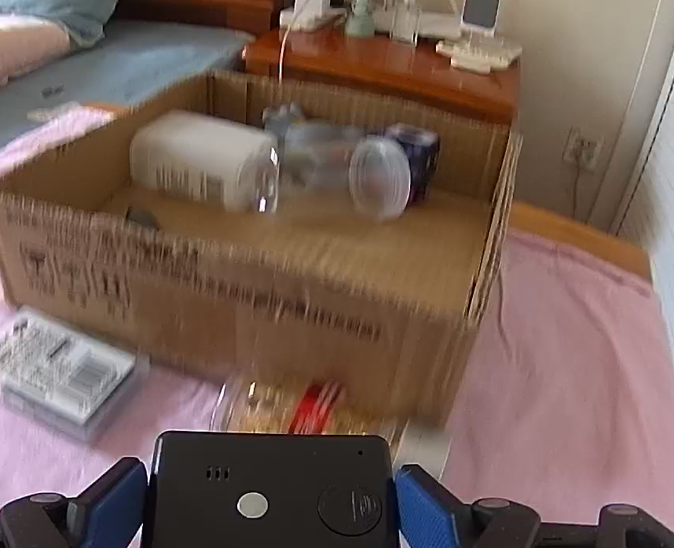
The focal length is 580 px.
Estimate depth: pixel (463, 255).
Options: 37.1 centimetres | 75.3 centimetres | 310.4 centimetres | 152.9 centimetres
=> 37.1 centimetres
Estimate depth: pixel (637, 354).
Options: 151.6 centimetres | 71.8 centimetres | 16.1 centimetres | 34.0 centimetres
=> 34.0 centimetres
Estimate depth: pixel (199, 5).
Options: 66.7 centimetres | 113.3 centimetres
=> 113.3 centimetres
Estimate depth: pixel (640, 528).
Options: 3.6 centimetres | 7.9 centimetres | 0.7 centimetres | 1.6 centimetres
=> 7.9 centimetres
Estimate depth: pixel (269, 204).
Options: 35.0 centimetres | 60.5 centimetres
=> 35.0 centimetres
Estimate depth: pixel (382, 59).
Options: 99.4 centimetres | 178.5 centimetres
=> 99.4 centimetres
